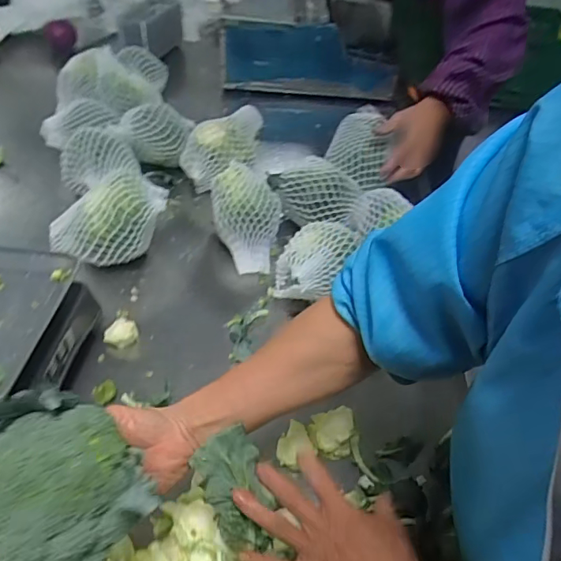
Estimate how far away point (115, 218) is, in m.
0.704
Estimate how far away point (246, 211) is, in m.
0.748
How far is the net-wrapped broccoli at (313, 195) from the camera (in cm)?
82.8
